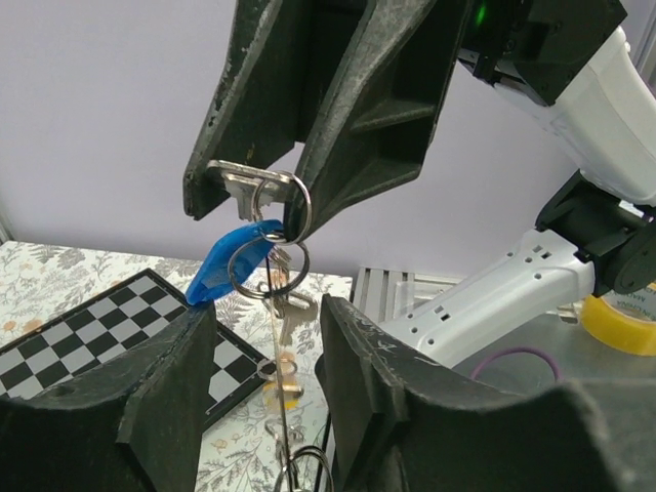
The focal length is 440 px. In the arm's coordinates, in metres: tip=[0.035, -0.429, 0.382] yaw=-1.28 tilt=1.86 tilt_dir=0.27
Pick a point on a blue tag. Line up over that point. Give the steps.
Blue tag: pixel (211, 286)
Going straight down, the gripper lands: below the image
Offset right in the image: about -0.014 m
Offset up in the image: about -0.017 m, after correcting for the viewing angle (in raw pixels, the point is above the landing spot)
Image right, in the arm's axes = (cos(yaw), sin(yaw)) = (cos(-1.28), sin(-1.28)) = (0.287, -0.958)
Image up, in the arm's axes = (-sin(yaw), cos(yaw)) = (0.958, 0.287)
Move = offset right * image right + offset up * image up = -0.014 * (0.287, -0.958) + (-0.017) * (0.958, 0.287) = (-0.020, 0.009) m
New position = tip + move = (0.035, -0.429) + (-0.020, 0.009) = (0.015, -0.420) m
Distance to move = sqrt((-0.020)^2 + 0.009^2) = 0.022 m
Lined up to begin with (within 0.02 m)? 0.022 >= 0.02, so no
